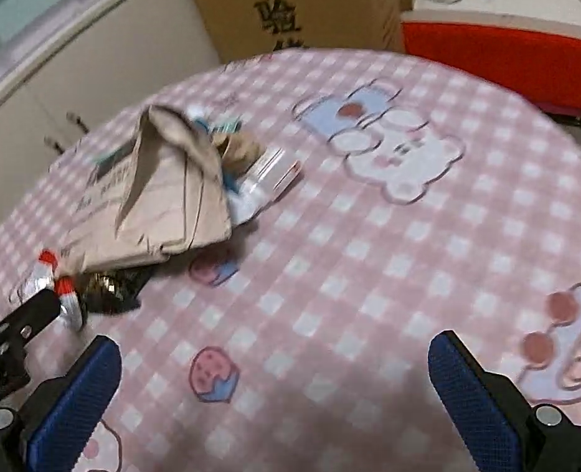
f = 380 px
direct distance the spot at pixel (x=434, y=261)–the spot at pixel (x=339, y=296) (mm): 51
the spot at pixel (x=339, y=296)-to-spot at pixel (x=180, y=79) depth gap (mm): 695
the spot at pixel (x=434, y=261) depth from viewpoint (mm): 184
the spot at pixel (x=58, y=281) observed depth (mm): 221
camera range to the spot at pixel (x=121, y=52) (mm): 708
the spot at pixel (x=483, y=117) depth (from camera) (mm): 232
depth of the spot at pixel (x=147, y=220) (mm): 203
